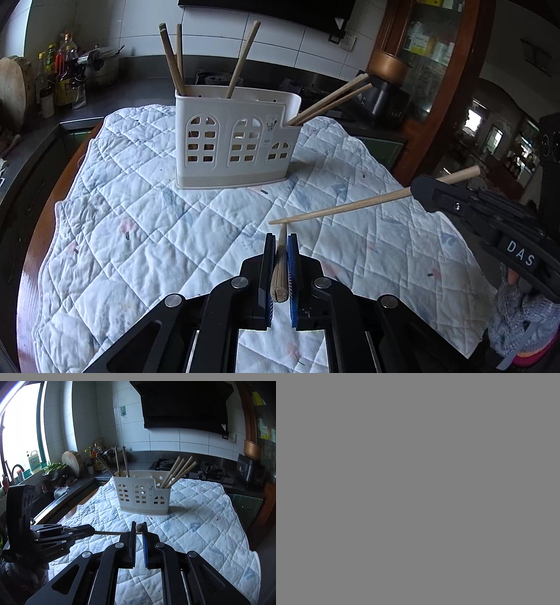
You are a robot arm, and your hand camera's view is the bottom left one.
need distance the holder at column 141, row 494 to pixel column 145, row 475 Around 7.5 cm, point to point.
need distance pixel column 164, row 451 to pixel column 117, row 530 Around 99.4 cm, point to point.
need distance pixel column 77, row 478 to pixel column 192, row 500 Around 95.9 cm, point to point.
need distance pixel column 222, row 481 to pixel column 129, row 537 Around 83.1 cm, point to point.
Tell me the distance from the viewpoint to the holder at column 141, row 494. About 34.5 cm from the camera.
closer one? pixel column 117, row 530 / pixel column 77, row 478 Pixel column 117, row 530.
